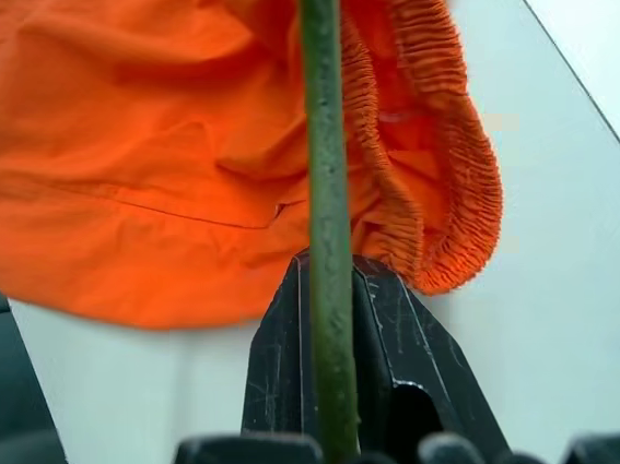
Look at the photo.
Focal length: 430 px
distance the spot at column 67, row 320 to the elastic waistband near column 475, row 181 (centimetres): 21.3
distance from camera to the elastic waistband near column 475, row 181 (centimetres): 10.6
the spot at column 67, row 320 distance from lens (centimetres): 22.4
